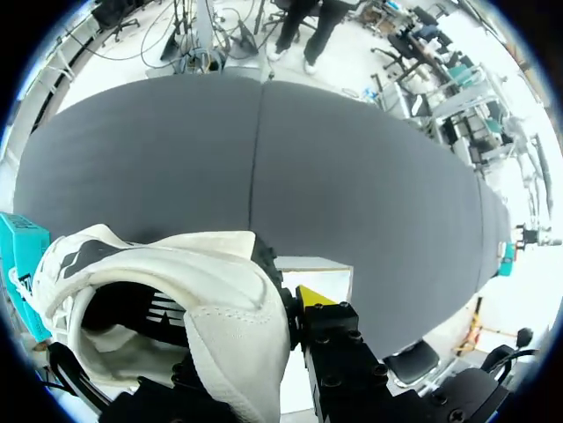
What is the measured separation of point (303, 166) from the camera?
334 millimetres

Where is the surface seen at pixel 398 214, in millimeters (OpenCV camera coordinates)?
(278, -5, 382)

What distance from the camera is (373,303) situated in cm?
34.9

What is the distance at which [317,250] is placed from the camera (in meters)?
0.327

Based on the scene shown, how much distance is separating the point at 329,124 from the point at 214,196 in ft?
0.910

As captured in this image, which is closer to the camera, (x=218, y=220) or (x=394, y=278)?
(x=218, y=220)

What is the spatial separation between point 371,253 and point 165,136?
0.475 metres

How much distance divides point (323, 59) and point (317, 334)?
6.786ft

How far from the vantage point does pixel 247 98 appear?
319 millimetres

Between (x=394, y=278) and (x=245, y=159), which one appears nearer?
(x=245, y=159)

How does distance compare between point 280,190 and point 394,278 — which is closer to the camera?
point 280,190

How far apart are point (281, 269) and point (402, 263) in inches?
13.36

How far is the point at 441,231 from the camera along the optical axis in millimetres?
431

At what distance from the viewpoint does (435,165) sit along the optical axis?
0.451 metres

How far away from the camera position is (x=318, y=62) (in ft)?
4.242

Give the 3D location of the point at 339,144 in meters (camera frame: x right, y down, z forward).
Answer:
(0.121, -0.153, 0.358)

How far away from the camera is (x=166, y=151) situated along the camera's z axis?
0.908 feet

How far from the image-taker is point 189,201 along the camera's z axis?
0.283m

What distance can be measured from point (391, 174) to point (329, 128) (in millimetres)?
186

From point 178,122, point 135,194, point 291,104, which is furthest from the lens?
point 291,104

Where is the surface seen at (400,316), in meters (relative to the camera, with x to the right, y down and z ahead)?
(0.315, 0.266, 0.369)

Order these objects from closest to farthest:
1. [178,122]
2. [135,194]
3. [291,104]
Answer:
[135,194], [178,122], [291,104]

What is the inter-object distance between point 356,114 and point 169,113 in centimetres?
42.4
